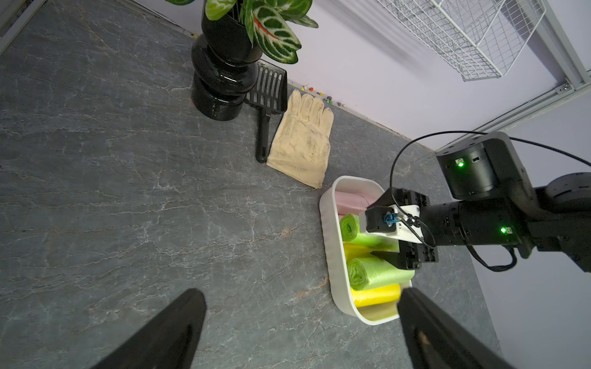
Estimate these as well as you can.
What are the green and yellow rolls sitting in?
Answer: A white container
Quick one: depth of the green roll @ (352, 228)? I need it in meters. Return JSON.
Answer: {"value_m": 0.356}
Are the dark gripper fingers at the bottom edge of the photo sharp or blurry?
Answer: Blurry
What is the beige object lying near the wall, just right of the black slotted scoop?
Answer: It is a work glove.
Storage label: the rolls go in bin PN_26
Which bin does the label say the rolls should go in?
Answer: The rolls should go in bin PN_26.
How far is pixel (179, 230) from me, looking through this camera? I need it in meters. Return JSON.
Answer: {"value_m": 0.298}
